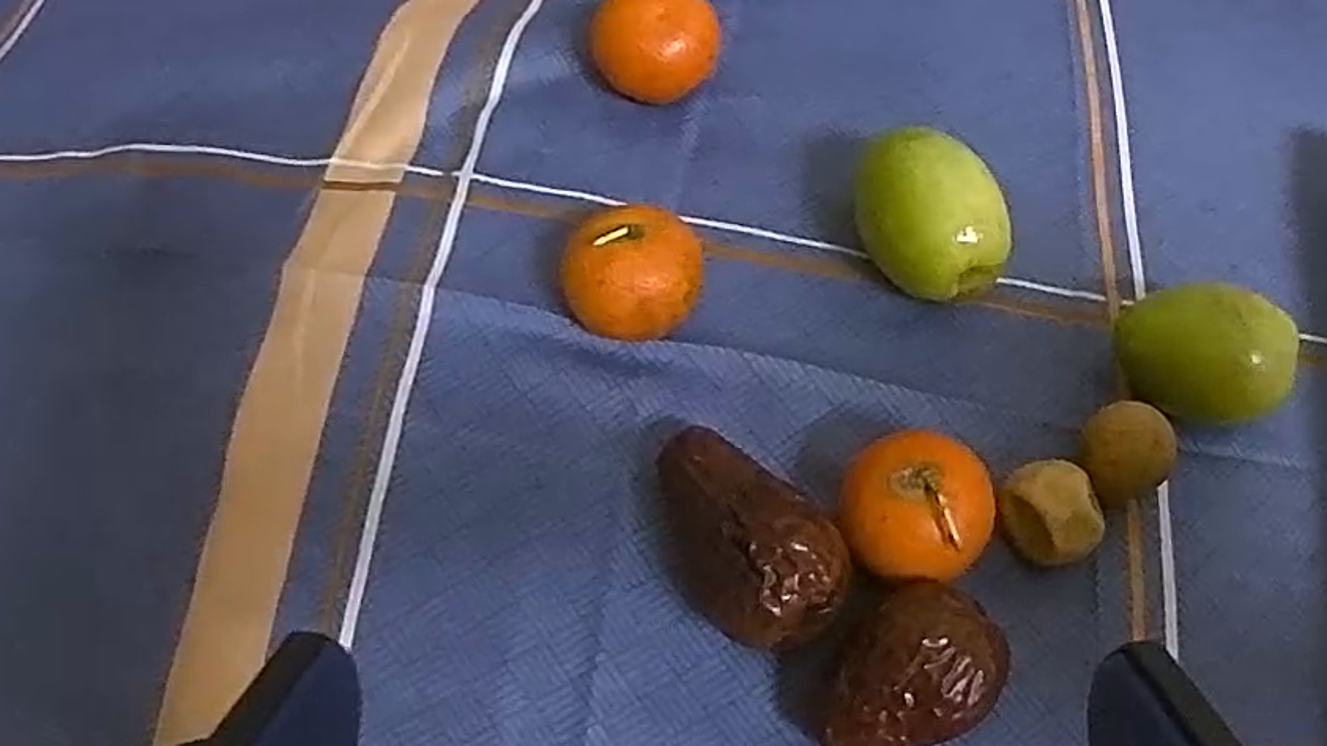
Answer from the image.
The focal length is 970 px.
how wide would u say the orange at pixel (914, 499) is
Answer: 3.5 centimeters
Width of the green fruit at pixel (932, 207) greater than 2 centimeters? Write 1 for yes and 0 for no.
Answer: 1
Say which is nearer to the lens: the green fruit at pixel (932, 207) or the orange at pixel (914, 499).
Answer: the orange
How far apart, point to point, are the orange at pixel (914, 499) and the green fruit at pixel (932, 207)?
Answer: 7.6 centimeters
